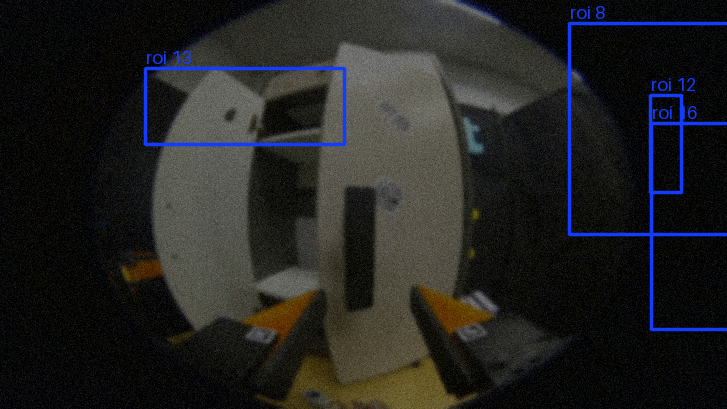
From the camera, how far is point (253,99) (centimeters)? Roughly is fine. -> 33cm
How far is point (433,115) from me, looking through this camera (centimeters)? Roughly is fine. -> 29cm
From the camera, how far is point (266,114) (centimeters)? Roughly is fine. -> 41cm
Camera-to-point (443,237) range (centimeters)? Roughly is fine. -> 29cm
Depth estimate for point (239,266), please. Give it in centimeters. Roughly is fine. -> 34cm
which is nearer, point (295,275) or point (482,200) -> point (295,275)
